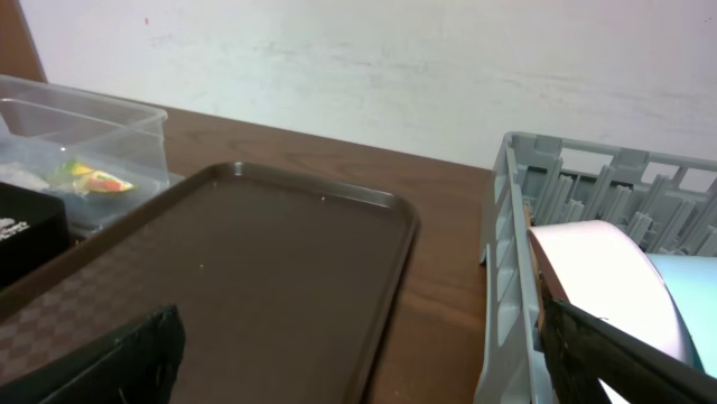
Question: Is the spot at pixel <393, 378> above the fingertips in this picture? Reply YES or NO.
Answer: NO

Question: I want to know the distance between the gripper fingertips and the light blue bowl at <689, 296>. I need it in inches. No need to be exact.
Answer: ~8 inches

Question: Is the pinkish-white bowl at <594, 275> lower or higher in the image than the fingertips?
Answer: higher

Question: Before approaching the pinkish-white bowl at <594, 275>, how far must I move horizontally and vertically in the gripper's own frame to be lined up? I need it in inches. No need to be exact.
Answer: right 5 inches / down 2 inches

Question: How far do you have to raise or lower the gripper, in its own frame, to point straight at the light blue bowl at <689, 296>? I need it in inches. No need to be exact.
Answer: down 2 inches

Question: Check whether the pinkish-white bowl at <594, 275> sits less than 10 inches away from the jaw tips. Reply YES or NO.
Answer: YES

